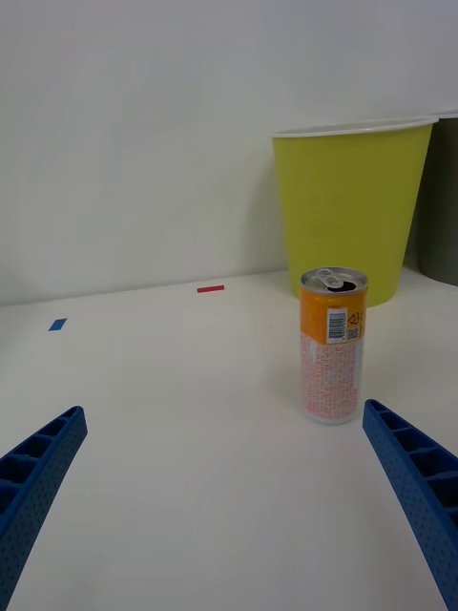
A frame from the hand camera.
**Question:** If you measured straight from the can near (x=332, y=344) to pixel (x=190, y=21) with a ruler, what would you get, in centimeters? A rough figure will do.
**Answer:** 48cm

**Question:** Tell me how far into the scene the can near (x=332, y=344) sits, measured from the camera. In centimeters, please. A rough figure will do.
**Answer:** 30cm

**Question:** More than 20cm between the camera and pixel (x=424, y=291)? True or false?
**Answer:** true

